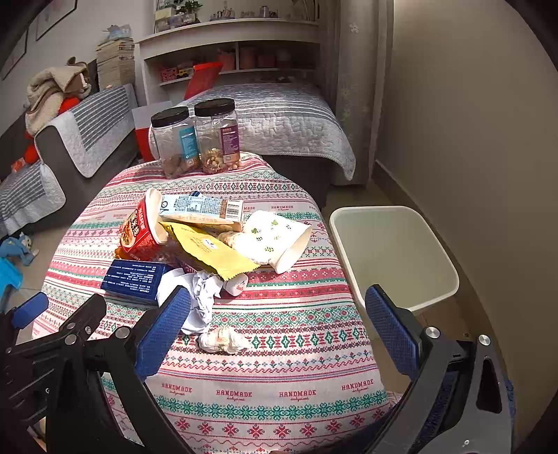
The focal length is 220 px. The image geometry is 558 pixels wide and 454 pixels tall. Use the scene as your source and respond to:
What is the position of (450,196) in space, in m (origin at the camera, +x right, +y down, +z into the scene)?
(0.564, -0.104, 0.536)

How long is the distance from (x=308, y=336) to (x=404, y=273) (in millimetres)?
336

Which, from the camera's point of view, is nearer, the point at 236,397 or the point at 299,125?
the point at 236,397

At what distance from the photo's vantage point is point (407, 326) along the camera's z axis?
66mm

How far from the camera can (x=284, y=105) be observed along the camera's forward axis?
523mm

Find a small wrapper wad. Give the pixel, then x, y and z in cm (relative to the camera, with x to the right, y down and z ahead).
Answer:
[221, 341], at (-6.3, 12.3, 20.7)

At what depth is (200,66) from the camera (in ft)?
2.010

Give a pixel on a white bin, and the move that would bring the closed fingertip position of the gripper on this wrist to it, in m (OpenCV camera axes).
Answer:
(394,251), offset (0.280, 0.021, 0.339)

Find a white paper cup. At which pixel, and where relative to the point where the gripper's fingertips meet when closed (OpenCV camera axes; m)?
(276, 238), offset (-0.005, -0.024, 0.160)

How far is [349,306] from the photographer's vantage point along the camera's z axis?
0.265 meters

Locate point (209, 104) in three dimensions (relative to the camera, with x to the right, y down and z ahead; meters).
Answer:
(-0.152, -0.270, 0.397)

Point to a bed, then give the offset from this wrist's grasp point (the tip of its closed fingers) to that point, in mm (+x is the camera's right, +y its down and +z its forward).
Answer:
(279, 119), offset (0, -321, 382)

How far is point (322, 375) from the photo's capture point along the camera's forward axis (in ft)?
0.667

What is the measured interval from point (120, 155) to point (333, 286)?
3.983 ft

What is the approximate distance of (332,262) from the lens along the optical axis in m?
0.319

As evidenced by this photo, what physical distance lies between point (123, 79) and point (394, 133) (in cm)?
147.8

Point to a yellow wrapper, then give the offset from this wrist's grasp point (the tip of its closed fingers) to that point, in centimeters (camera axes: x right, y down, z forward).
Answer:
(209,250), offset (-8.2, -1.1, 11.3)

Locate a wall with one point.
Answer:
[471,140]

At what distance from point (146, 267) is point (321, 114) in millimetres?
544

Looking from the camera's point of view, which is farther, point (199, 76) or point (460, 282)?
point (199, 76)

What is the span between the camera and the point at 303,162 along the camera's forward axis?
594 millimetres

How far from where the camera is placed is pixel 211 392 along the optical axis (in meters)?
0.185
